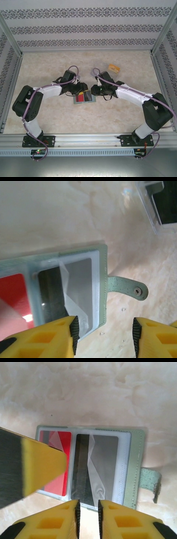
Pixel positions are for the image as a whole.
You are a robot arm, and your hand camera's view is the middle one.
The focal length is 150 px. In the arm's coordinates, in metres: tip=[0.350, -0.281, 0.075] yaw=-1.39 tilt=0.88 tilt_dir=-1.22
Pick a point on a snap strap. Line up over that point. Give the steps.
Snap strap: at (131, 288)
Spot straight below the gripper: (61, 298)
Gap right in the picture ≈ 0.077 m
Gap up in the picture ≈ -0.011 m (as if seen from straight overhead; perspective puts the point's pixel above the landing spot)
Picture right, in the arm's axes = (cos(yaw), sin(yaw)) = (cos(-1.39), sin(-1.39)) = (0.180, -0.984)
Picture up, in the arm's axes = (-sin(yaw), cos(yaw)) = (0.984, 0.180)
Move = gap right × picture right + gap up × picture up = 0.077 × (0.180, -0.984) + (-0.011) × (0.984, 0.180) = (0.003, -0.078) m
Goal = tip + move = (0.350, -0.281) + (0.003, -0.078) = (0.353, -0.359) m
Length of the move = √(0.003² + (-0.078)²) = 0.078 m
Already lined up (within 0.02 m)? 0.078 ≥ 0.02, so no
